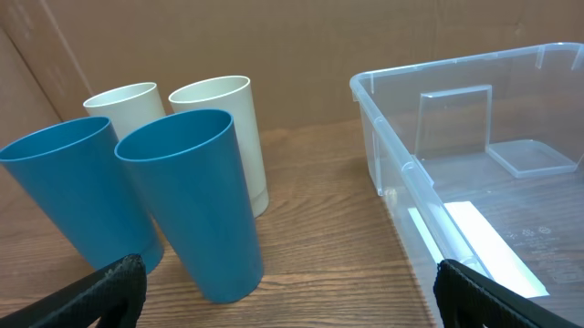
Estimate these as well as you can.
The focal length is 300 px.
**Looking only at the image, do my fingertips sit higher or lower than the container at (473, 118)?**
Lower

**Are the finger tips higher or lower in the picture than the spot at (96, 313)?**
Higher

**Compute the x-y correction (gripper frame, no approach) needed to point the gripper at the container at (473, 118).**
24.4 centimetres right, 4.7 centimetres down

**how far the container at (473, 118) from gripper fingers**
About 40.1 centimetres

